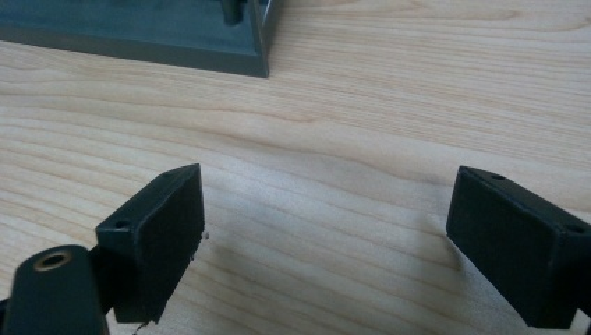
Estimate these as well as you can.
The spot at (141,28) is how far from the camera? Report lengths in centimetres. 15.3cm
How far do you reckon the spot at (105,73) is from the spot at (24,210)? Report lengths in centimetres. 7.9cm
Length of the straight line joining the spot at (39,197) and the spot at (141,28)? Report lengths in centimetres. 9.2cm
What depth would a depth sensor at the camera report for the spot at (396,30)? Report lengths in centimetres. 16.0cm
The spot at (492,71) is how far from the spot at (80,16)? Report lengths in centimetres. 21.2cm
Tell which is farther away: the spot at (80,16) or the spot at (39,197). the spot at (80,16)
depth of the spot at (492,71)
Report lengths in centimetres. 14.0cm
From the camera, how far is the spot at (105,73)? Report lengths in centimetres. 16.1cm
